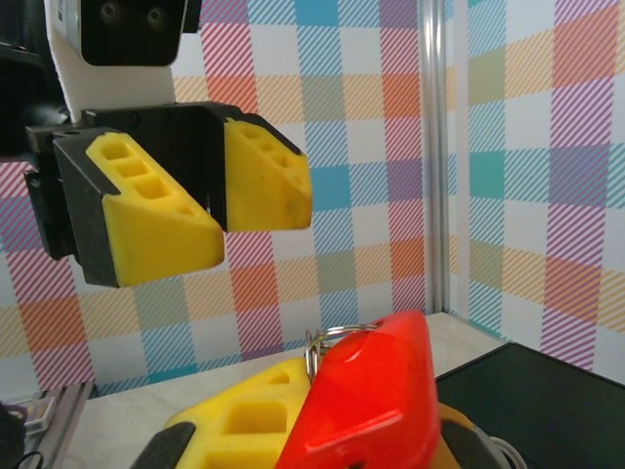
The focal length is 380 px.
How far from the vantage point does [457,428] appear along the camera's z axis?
6.2cm

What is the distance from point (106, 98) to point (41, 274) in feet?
1.917

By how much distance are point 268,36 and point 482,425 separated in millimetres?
682

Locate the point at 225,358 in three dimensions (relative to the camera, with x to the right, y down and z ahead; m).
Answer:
(-0.163, 0.241, 0.754)

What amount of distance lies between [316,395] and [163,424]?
0.572 meters

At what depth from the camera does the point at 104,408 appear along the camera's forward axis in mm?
598

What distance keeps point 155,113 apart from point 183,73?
1.805 ft

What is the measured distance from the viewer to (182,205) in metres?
0.125

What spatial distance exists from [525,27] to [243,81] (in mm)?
475

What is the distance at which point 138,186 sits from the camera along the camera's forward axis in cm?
12.7

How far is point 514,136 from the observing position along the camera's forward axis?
2.161ft

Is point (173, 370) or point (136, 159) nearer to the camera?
point (136, 159)

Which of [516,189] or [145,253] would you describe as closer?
[145,253]

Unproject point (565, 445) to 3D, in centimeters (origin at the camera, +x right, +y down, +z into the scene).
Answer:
(24.7, 20.0, 36.4)

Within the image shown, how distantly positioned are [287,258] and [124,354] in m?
0.345

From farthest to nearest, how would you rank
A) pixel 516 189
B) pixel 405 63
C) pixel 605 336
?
pixel 405 63 > pixel 516 189 > pixel 605 336

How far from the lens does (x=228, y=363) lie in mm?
757

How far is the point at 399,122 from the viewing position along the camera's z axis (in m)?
0.806

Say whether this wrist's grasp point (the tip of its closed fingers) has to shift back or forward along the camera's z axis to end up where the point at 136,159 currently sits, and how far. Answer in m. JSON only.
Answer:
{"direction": "forward", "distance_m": 0.043}

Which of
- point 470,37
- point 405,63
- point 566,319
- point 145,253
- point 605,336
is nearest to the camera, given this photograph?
point 145,253

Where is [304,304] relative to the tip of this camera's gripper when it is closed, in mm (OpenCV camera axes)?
(-9, 106, 701)

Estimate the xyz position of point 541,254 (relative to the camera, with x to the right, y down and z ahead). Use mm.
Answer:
(391, 31, 638)

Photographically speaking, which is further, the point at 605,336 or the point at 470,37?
the point at 470,37

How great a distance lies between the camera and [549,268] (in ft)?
2.057

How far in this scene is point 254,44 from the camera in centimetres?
68.7

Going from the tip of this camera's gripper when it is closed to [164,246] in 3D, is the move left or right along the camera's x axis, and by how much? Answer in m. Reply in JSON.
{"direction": "left", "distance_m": 0.048}

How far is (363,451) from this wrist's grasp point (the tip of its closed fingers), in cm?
3.5
